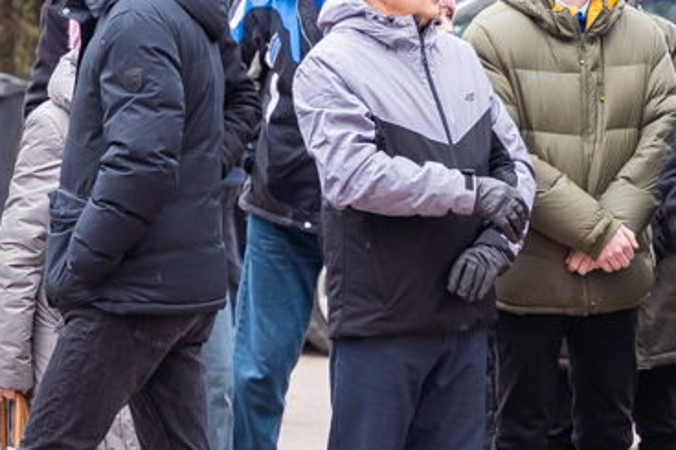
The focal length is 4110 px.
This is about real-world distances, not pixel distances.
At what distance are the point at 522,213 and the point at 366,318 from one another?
50cm

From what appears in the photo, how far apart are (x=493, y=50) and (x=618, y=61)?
376 millimetres

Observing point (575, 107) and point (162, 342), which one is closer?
point (162, 342)

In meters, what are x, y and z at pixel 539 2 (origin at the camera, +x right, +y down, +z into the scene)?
(0.57, -0.63, 11.67)

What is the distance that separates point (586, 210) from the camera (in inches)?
449

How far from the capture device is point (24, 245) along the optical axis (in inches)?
422

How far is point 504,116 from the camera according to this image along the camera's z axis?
11.2m

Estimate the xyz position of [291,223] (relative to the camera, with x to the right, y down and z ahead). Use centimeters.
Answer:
(-16, -1, 1414)

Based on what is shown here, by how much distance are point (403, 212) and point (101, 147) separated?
1.12 metres

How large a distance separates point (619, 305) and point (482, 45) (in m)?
0.84

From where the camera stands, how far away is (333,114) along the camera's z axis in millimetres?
10560

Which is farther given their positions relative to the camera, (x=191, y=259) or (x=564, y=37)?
(x=564, y=37)

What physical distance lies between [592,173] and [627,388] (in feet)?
2.19

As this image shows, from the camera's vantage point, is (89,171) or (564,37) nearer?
(89,171)

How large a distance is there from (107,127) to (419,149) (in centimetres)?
140

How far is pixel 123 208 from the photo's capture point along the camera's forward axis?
30.9 feet

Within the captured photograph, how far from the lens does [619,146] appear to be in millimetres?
11766

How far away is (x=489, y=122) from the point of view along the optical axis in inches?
435

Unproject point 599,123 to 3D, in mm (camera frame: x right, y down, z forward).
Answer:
(747, -289, 11731)

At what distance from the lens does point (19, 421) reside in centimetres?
1102

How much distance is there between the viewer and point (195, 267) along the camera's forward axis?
9825 millimetres
